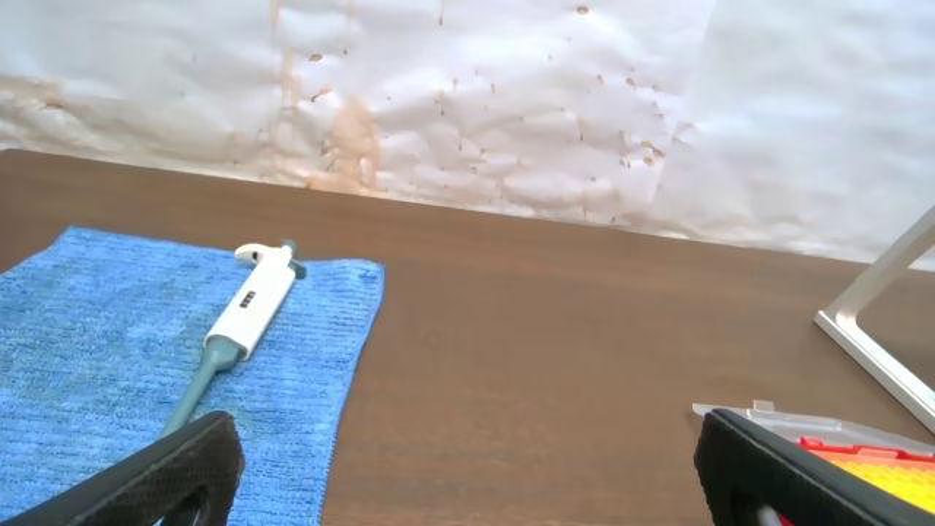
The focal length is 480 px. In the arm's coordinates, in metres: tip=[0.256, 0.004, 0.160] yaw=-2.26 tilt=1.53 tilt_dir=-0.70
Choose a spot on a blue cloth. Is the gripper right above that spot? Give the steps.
Blue cloth: at (114, 300)
Where the gripper would land: below the image
Gap right in the image ≈ -0.256 m
Gap up in the image ≈ 0.219 m
Image right, in the arm's axes = (cos(yaw), sin(yaw)) = (cos(-2.26), sin(-2.26)) = (-0.636, -0.772)
Image up, in the arm's axes = (-sin(yaw), cos(yaw)) = (0.772, -0.636)
Move = gap right × image right + gap up × image up = -0.256 × (-0.636, -0.772) + 0.219 × (0.772, -0.636) = (0.332, 0.058) m
Goal = tip + move = (0.256, 0.004) + (0.332, 0.058) = (0.588, 0.062) m
Distance to move = √(0.332² + 0.058²) = 0.337 m
Lined up (within 0.02 m)? 0.337 ≥ 0.02, so no
